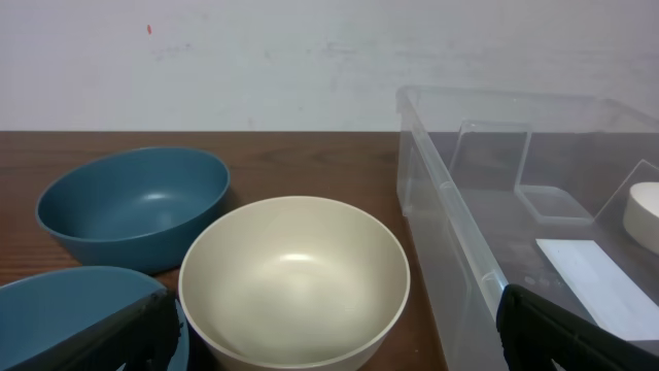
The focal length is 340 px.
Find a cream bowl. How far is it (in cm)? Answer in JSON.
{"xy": [293, 278], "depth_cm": 31.9}
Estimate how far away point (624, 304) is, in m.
0.311
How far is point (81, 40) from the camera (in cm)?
50.8
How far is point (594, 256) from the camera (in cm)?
36.0
